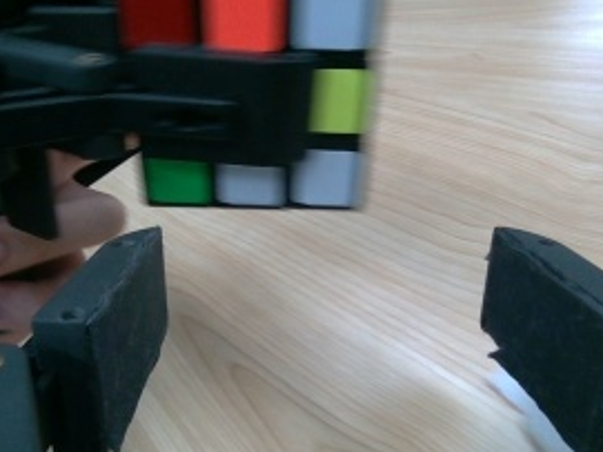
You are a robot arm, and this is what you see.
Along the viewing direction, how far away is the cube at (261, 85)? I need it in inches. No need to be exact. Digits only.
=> 3
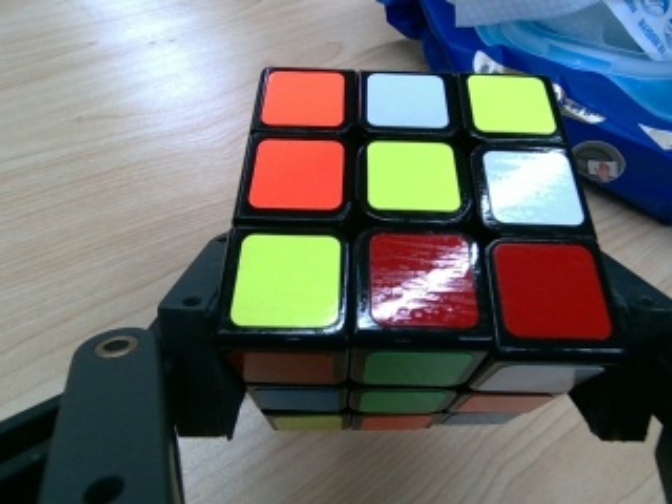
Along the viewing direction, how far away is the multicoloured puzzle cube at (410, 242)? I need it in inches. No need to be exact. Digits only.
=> 3
